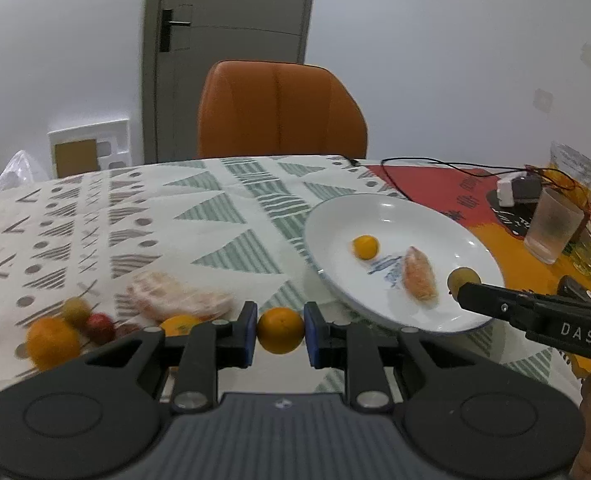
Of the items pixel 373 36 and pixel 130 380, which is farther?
pixel 373 36

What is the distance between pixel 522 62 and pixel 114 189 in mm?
965

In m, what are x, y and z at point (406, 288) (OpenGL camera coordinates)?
(0.103, -0.045, -0.274)

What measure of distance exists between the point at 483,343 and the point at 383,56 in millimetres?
1164

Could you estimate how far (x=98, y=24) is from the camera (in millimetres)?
980

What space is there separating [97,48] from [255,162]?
1.316 m

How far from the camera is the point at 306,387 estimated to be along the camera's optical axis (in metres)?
0.187

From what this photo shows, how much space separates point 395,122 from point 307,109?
1.556 feet

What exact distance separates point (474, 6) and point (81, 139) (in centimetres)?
175.3

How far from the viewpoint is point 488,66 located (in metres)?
0.664

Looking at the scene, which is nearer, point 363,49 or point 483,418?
point 483,418

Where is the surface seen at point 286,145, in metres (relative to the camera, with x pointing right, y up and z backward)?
(-0.023, 0.251, -0.796)

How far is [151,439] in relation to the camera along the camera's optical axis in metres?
0.044

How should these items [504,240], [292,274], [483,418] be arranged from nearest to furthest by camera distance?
[483,418] → [292,274] → [504,240]

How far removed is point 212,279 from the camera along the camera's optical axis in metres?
0.256

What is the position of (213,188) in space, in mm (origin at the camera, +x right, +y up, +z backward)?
(-106, 67, -388)

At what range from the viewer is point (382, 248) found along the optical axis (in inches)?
12.72

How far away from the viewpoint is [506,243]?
1.330 feet

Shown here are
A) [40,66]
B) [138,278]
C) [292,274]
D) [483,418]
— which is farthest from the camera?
[40,66]

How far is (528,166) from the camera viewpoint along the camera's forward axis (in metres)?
0.543

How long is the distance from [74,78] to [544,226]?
179.4 centimetres

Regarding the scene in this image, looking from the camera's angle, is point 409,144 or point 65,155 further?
point 65,155

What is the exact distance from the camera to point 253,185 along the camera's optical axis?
0.406 metres
